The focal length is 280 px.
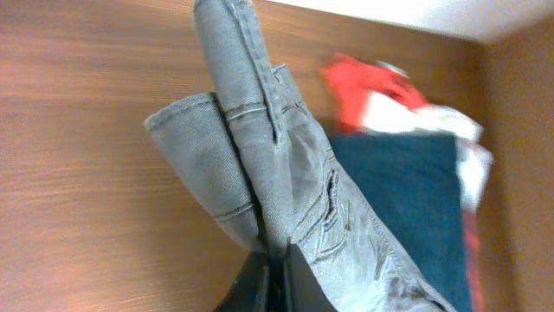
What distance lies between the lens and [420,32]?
1.598 feet

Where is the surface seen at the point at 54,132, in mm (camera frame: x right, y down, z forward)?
(-216, -22, 273)

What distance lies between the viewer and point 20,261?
0.823ft

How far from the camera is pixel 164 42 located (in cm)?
32.4

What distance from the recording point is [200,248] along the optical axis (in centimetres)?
30.8

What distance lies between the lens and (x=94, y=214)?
0.276 metres

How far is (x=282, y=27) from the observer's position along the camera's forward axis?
1.262ft

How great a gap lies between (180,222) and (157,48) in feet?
0.651

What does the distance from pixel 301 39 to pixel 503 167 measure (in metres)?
0.433

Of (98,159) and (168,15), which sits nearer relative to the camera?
(98,159)

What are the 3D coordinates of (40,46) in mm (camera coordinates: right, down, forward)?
(-234, -109, 278)

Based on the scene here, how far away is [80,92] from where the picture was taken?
286mm

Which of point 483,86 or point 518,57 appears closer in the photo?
point 518,57

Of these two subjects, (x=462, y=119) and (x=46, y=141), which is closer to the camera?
(x=46, y=141)

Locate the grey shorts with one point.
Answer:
(269,173)

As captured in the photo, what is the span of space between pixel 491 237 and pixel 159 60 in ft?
1.919

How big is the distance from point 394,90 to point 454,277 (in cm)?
26.5

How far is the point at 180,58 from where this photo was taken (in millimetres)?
328
